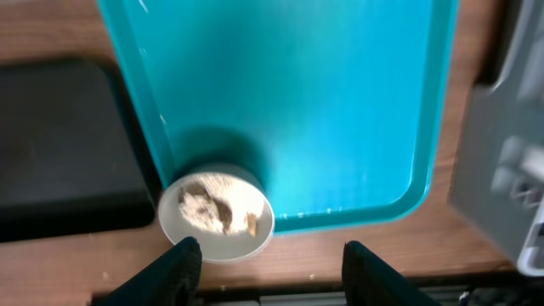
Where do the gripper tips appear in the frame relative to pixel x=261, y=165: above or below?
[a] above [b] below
b
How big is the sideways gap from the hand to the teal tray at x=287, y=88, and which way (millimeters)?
Right by 15 millimeters
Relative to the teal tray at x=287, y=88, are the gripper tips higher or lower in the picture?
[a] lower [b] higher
a
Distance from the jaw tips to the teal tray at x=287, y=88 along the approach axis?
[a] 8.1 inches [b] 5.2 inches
a
